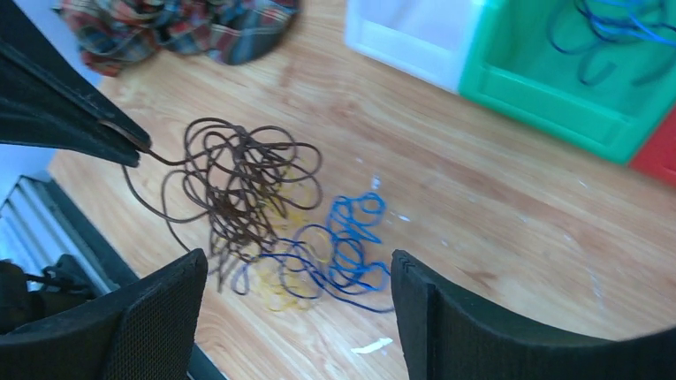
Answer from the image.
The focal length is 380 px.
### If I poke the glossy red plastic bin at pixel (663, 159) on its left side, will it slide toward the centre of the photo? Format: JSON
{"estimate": "no"}

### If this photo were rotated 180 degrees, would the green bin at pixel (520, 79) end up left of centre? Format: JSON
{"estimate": "yes"}

